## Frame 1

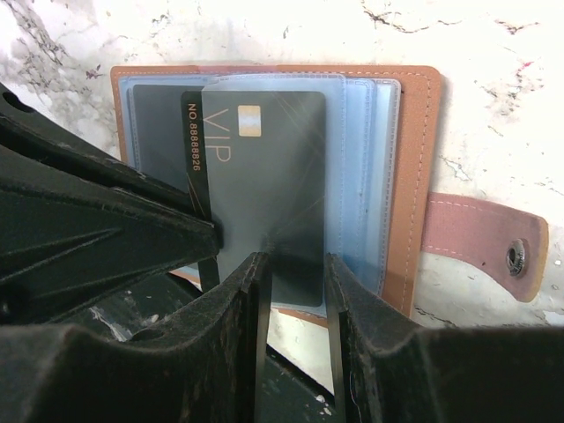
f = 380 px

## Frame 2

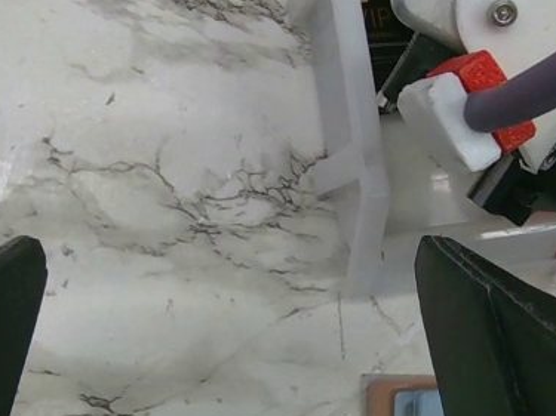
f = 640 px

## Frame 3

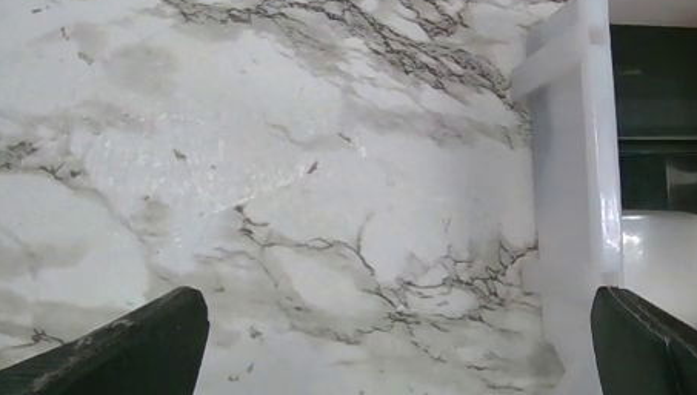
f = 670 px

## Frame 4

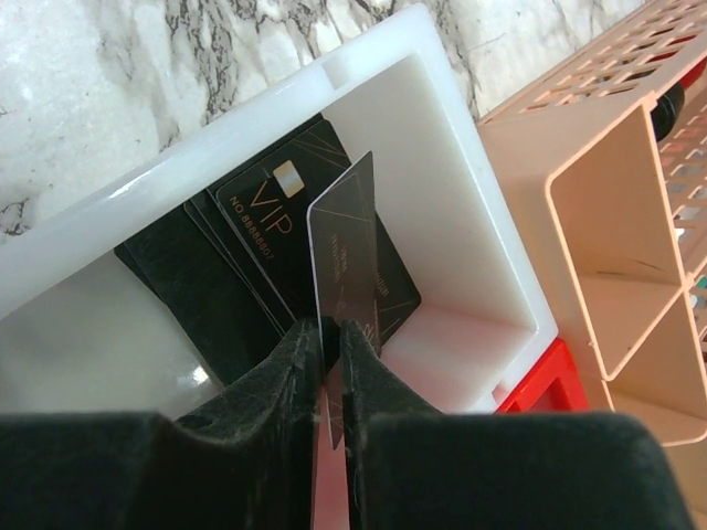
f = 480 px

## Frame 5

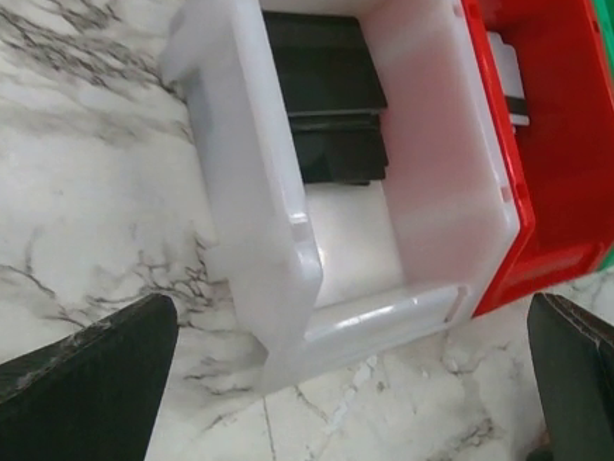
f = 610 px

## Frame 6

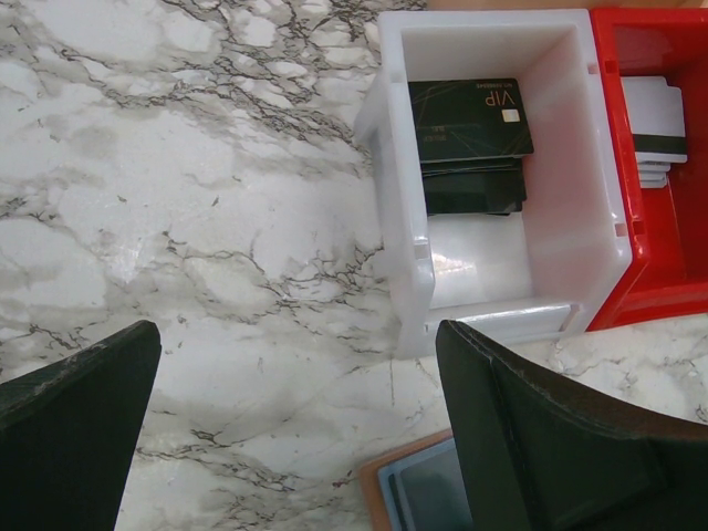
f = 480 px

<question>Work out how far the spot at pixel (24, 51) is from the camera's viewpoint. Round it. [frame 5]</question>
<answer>Looks like 26 cm.</answer>
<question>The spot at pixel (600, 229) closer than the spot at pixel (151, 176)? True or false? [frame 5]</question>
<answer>False</answer>
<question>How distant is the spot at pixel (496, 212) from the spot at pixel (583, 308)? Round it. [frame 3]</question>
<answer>Looks like 8 cm.</answer>
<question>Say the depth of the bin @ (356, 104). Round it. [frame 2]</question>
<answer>Roughly 24 cm.</answer>
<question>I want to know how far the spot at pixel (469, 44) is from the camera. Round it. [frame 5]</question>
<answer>The depth is 28 cm.</answer>
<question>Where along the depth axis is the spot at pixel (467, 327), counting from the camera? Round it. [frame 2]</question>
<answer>Estimated at 12 cm.</answer>
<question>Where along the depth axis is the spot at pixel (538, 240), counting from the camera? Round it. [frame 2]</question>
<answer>Maybe 29 cm.</answer>
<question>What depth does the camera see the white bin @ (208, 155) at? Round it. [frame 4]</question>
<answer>Around 10 cm.</answer>
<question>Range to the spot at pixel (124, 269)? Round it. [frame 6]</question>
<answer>28 cm from the camera.</answer>
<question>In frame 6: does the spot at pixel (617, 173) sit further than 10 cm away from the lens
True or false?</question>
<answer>True</answer>
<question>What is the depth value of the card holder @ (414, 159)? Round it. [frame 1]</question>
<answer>Somewhere near 12 cm.</answer>
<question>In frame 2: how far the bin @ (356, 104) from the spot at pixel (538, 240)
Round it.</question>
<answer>12 cm</answer>
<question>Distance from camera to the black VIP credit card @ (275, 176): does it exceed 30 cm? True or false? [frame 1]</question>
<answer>False</answer>
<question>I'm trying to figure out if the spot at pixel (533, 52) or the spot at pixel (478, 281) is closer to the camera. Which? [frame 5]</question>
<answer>The closer one is the spot at pixel (478, 281).</answer>
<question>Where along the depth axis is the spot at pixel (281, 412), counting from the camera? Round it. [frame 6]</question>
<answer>I'd estimate 29 cm.</answer>
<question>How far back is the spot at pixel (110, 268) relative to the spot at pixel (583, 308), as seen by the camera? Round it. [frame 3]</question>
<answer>It's 5 cm farther away.</answer>
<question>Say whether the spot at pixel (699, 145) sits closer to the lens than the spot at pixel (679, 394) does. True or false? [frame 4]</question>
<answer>False</answer>
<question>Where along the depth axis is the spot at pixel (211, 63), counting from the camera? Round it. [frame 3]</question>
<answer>The spot at pixel (211, 63) sits about 30 cm away.</answer>
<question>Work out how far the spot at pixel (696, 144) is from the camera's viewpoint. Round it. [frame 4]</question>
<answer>About 30 cm from the camera.</answer>
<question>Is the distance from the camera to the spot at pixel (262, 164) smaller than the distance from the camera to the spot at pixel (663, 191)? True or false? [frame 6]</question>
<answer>True</answer>
